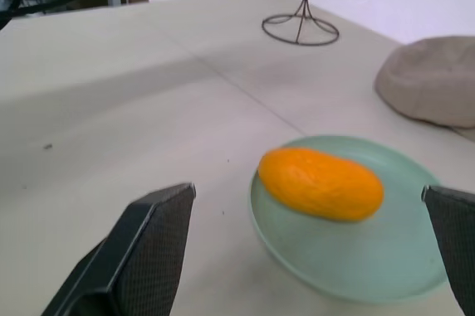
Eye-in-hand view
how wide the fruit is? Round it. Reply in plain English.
Around 0.05 m across.
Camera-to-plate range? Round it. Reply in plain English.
0.26 m or so.
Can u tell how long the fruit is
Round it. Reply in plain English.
0.11 m.
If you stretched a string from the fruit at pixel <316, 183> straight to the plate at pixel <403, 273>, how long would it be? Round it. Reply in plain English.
Looks like 0.10 m.
